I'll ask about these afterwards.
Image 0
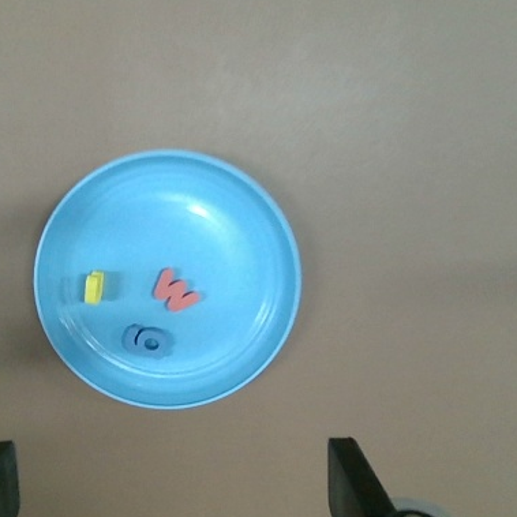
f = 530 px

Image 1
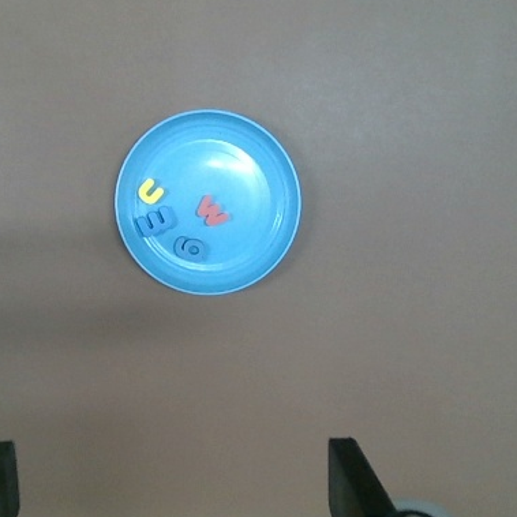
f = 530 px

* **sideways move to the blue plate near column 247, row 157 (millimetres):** right by 56
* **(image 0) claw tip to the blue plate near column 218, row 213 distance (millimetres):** 256
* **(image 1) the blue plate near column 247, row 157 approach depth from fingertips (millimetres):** 419
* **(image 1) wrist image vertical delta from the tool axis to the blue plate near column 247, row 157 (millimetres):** up by 116
